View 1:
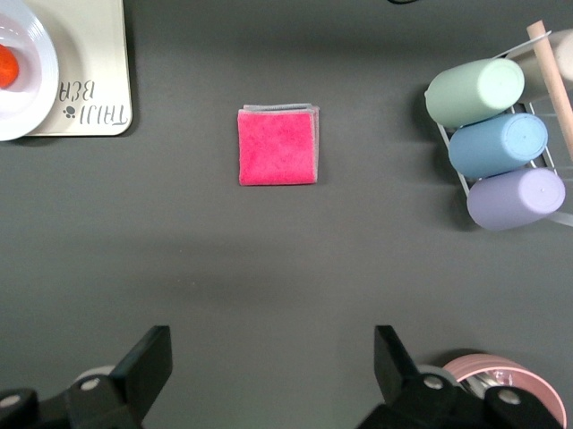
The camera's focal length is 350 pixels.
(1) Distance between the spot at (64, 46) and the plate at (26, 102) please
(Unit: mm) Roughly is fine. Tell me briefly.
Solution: Looks like 109 mm.
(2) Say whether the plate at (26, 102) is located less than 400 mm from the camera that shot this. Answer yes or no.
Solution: no
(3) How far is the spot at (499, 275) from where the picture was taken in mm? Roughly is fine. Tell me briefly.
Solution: Depth: 559 mm.
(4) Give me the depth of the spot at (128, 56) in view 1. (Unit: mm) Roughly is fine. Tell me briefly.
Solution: 537 mm.
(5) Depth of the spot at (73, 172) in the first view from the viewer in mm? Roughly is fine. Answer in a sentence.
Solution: It's roughly 574 mm from the lens.
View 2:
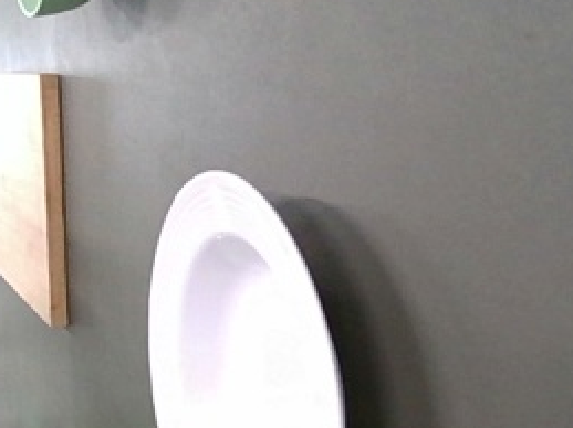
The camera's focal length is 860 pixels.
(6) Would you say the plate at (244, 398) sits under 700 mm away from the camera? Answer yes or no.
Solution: yes
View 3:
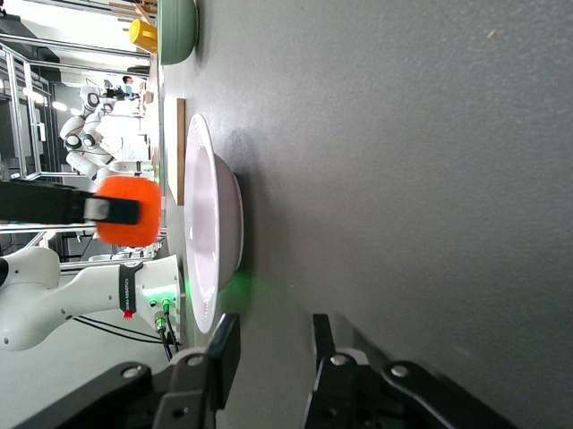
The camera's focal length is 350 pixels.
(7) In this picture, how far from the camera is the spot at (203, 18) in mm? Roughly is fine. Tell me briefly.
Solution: 501 mm.
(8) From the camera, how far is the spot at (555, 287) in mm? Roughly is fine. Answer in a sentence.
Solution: The depth is 78 mm.
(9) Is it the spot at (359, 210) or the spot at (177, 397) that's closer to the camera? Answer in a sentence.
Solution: The spot at (177, 397) is nearer the lens.
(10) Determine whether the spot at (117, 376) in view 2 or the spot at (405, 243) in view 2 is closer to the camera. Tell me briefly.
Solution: the spot at (405, 243) in view 2
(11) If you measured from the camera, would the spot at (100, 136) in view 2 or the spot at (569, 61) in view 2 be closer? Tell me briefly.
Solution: Closer: the spot at (569, 61) in view 2
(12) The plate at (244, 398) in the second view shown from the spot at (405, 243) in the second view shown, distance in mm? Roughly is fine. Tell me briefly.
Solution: Approximately 161 mm.
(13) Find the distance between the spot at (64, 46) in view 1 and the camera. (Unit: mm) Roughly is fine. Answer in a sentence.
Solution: The camera is 540 mm from the spot at (64, 46) in view 1.
